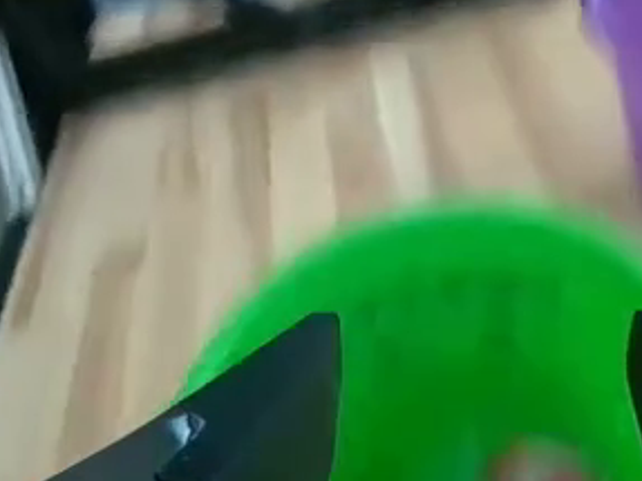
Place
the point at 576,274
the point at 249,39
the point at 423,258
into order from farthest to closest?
1. the point at 249,39
2. the point at 423,258
3. the point at 576,274

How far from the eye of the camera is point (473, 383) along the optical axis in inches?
12.31

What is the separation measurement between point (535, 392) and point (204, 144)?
36.1 cm

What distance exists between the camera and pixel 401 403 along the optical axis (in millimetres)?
315

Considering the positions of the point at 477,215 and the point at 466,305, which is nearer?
the point at 477,215

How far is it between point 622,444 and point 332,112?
361 mm

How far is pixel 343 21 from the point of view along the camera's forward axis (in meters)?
0.627

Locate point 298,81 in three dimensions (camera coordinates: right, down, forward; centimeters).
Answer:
(-1.6, -13.0, 60.5)

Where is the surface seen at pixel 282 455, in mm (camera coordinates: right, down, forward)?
(-4, 22, 78)

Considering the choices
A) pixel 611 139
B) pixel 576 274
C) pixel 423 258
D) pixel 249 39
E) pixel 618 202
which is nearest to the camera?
pixel 576 274

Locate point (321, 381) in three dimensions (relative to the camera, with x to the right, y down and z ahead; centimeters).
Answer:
(0.0, 1.7, 9.2)

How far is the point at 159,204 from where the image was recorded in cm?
54.8

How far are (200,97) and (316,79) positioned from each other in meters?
0.103

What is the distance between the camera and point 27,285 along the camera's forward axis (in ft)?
1.746

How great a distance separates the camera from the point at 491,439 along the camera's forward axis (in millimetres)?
320

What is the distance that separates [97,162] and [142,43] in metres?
0.144

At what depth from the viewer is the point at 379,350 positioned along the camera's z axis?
29.9 cm

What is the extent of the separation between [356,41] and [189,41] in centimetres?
15.6

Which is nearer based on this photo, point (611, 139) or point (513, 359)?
point (513, 359)

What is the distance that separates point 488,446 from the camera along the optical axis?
12.58 inches

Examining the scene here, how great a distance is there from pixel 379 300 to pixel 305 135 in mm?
285

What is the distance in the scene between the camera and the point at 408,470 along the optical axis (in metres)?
0.323

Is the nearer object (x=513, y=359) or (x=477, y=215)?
(x=477, y=215)
